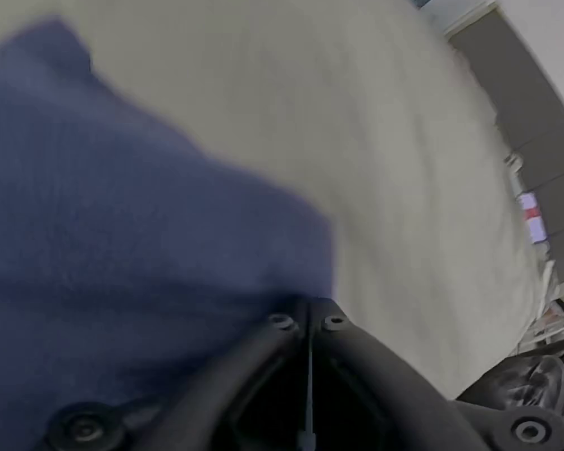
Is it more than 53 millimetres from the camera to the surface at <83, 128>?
Yes
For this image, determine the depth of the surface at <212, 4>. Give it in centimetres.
17.6 centimetres
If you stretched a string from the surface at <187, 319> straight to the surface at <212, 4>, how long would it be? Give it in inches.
7.6 inches
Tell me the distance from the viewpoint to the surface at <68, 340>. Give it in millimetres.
91 millimetres
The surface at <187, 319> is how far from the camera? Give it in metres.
0.121 metres
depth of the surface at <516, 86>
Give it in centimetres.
87.9 centimetres
